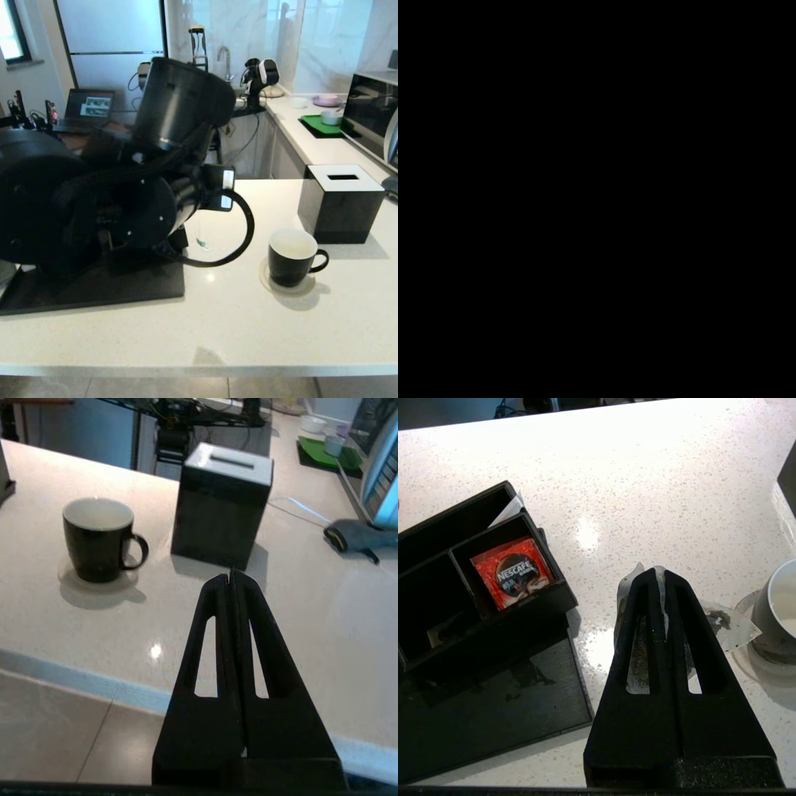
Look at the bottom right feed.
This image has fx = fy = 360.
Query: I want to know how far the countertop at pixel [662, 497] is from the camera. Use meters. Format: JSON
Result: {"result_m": 0.480}
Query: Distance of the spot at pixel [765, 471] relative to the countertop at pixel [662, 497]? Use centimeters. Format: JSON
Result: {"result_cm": 15.7}
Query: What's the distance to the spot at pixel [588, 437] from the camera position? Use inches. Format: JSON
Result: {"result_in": 21.1}
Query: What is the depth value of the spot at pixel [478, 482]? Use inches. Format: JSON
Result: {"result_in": 20.1}
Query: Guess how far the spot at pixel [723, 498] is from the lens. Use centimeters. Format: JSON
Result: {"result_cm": 47.2}
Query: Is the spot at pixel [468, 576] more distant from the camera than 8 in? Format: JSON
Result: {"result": true}
